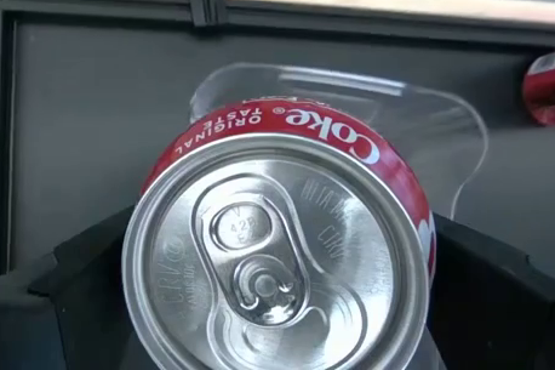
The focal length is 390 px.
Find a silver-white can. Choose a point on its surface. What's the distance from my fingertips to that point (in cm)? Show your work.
Where the fingertips would meet: pixel (275, 224), depth: about 11.0 cm
Silver-white can: pixel (279, 250), depth: about 7.3 cm
Ahead = object depth - fingertip depth = 7.3 - 11.0 = -3.7 cm
Right of the fingertips: about -0.3 cm
Down from the fingertips: about -0.1 cm
Straight-line distance = sqrt(ahead^2 + right^2 + down^2) = sqrt((-3.7)^2 + (-0.3)^2 + (-0.1)^2) = 3.7 cm
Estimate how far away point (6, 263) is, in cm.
27.7
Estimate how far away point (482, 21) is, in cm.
31.1
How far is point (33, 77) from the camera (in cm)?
28.7
